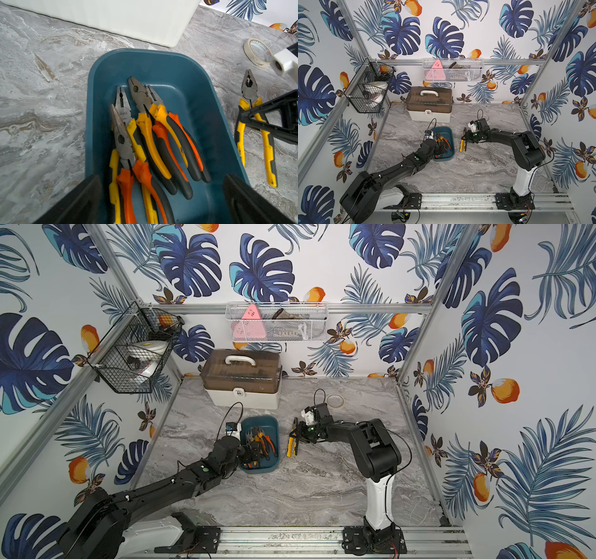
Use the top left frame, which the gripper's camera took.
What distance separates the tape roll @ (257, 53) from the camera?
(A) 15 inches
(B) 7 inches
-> (A) 15 inches
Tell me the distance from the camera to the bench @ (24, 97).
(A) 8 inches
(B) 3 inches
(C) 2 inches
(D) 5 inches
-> (A) 8 inches
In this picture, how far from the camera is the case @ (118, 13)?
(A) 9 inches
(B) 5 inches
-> (A) 9 inches
